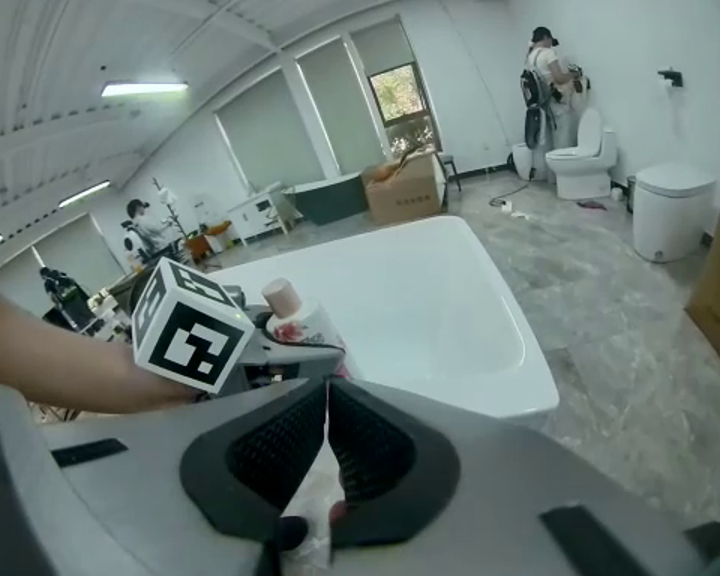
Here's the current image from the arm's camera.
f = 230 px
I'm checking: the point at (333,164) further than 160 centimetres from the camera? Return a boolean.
true

